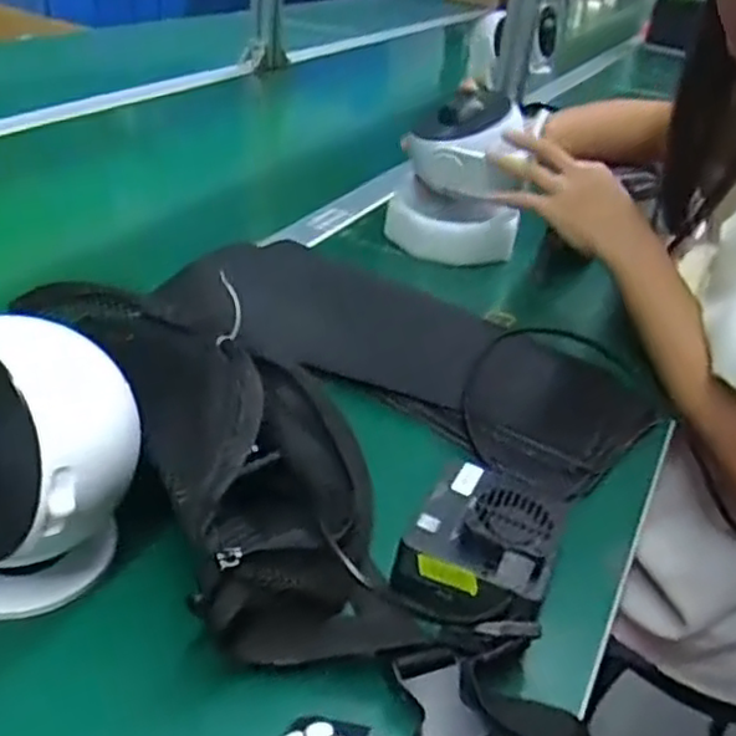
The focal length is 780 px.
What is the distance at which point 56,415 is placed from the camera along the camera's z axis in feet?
1.04

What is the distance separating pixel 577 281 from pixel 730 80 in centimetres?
20.2

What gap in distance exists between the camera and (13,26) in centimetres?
166.6

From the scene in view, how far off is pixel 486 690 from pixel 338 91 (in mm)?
2233

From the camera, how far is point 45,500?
0.31 m

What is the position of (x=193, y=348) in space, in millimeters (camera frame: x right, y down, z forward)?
(-91, -10, 408)

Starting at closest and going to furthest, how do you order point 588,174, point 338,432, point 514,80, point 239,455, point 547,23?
point 239,455 → point 338,432 → point 588,174 → point 514,80 → point 547,23

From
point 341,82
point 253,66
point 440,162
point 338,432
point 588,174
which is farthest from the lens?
point 341,82

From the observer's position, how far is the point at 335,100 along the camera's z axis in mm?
2361

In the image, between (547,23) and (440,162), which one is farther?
(547,23)

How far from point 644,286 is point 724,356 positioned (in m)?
0.09

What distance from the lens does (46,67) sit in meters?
1.28

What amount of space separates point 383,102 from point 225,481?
89.53 inches

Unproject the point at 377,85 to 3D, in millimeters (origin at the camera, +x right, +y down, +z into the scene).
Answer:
(29, -871, 2410)

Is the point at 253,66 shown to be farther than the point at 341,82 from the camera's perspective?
No

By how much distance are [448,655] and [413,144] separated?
20.16 inches

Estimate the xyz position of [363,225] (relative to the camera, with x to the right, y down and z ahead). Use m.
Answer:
(-0.004, -0.139, 0.763)

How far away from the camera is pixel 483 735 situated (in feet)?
1.04

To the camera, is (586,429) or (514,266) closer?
(586,429)

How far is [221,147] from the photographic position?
4.192ft

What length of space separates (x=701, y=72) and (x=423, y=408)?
14.19 inches

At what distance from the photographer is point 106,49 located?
130.6 cm

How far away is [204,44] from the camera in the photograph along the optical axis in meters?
1.33
